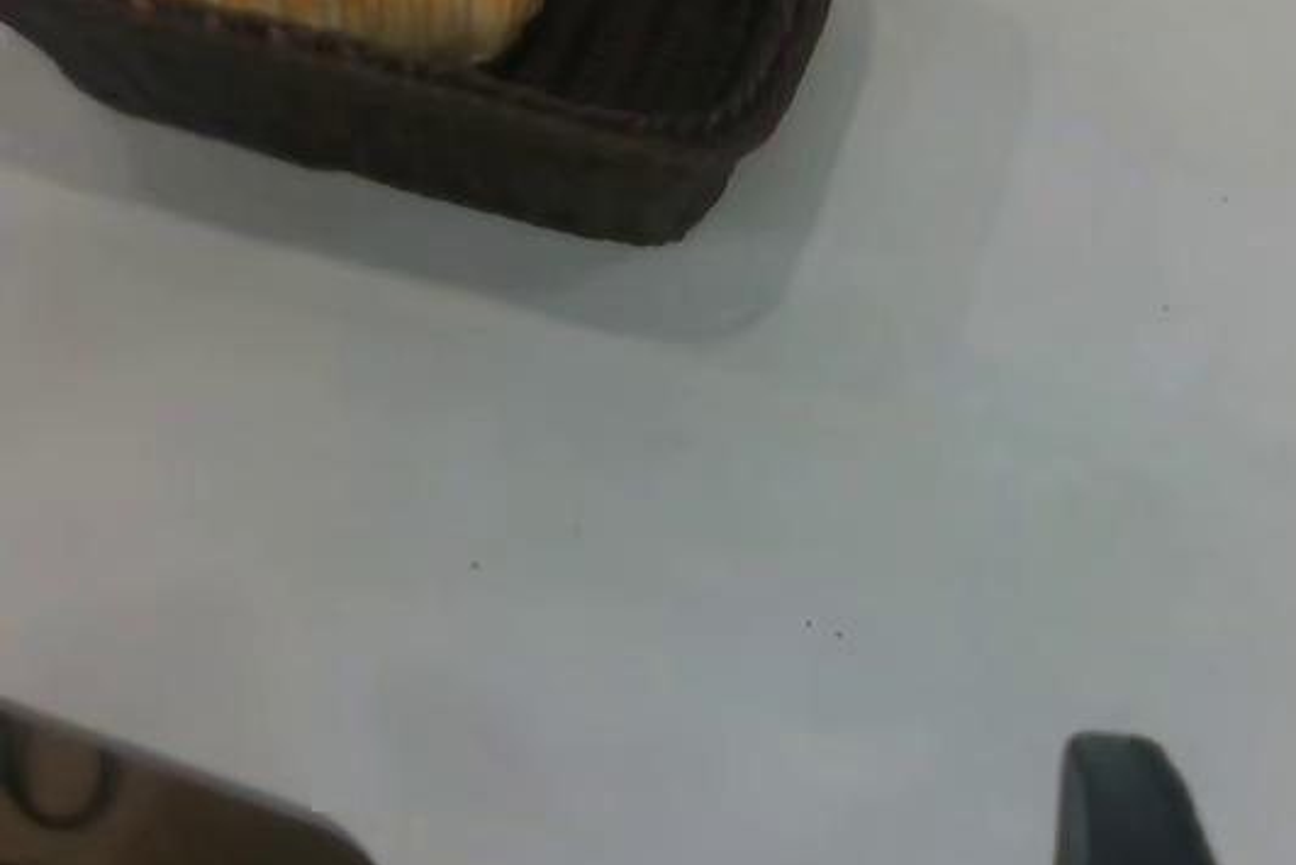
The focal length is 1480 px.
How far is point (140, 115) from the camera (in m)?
0.540
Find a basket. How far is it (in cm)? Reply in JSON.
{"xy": [439, 123], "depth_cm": 45.3}
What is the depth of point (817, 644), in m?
0.462
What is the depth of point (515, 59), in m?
0.560
